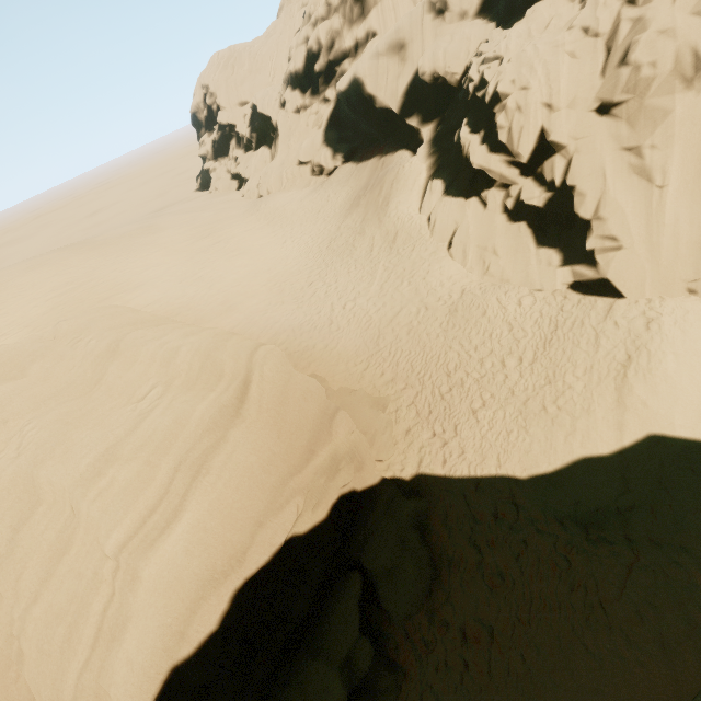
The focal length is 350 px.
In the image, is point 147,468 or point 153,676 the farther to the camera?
point 147,468

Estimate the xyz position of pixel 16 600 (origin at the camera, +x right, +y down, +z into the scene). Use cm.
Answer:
(-578, 433, 607)

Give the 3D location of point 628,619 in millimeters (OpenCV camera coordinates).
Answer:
(5490, 5316, 6930)

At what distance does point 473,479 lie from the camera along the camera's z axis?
9656 millimetres

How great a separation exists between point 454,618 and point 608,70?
18.6 metres

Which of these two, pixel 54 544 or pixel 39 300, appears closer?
pixel 54 544

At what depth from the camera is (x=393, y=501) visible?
377 inches

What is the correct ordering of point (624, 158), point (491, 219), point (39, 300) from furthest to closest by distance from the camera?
point (39, 300) > point (491, 219) > point (624, 158)

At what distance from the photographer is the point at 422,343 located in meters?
13.7

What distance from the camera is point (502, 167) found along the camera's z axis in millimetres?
15781

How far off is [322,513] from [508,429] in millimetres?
5784

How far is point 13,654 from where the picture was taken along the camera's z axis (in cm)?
592

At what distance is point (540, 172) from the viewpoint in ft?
47.8

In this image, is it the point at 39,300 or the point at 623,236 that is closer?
the point at 623,236

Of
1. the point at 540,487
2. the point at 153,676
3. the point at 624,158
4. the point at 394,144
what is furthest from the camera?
the point at 394,144

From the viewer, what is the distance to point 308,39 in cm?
3506

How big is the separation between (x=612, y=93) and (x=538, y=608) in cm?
1656

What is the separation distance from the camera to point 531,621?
723cm

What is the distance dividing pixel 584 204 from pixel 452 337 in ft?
21.1

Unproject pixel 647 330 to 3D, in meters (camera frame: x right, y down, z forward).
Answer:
(8.72, -0.59, 10.27)

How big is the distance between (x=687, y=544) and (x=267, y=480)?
9187 millimetres

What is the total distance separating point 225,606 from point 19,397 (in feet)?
21.5

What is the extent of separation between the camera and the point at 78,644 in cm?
572
